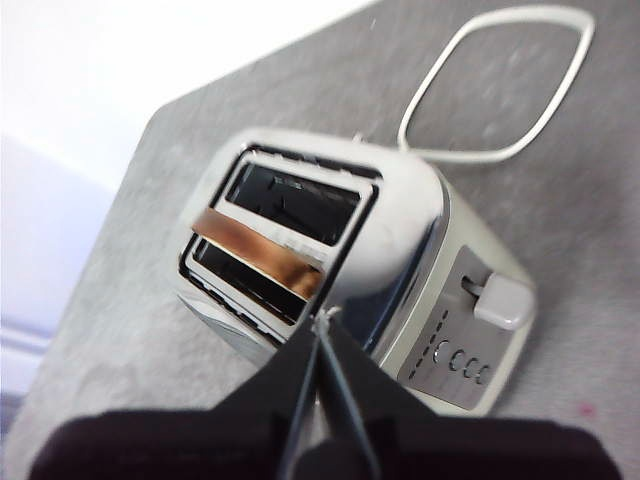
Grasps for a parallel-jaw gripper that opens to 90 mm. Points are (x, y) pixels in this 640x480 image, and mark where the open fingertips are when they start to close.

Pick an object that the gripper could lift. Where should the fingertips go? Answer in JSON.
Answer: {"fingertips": [[242, 278], [275, 221]]}

